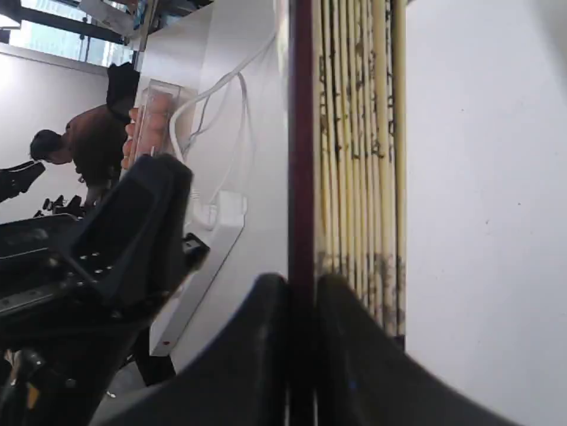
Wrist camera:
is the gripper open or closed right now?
Looks closed around something

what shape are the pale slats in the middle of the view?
They are long, thin and straight, like narrow sticks.

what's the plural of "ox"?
Oxen

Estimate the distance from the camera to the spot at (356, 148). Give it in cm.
11.4 cm

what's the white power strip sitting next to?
The white power strip is next to a black robot arm part.

